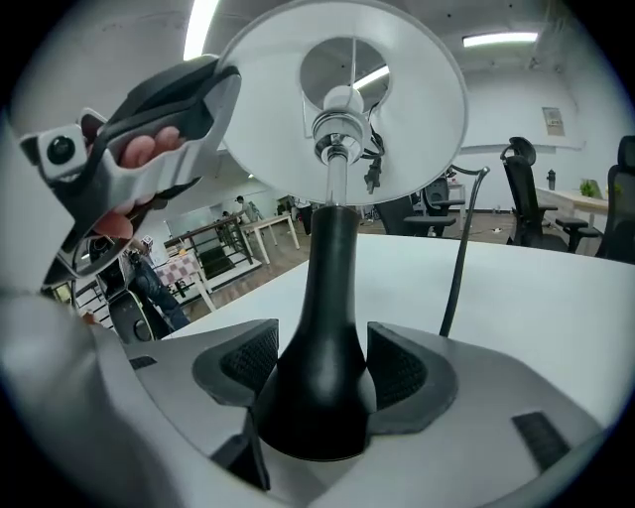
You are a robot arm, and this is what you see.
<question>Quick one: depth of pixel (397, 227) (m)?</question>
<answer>0.915 m</answer>
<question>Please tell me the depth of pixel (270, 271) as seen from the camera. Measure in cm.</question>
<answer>238.1 cm</answer>
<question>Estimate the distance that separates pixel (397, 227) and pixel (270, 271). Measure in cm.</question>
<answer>202.6 cm</answer>
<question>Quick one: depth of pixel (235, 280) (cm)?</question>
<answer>237.2 cm</answer>
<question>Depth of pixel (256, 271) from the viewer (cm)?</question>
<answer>253.9 cm</answer>
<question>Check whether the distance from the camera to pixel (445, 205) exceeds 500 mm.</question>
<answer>yes</answer>
